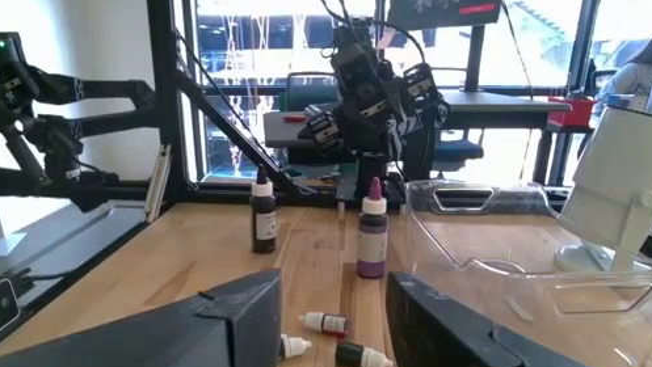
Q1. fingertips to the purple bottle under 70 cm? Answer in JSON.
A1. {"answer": true}

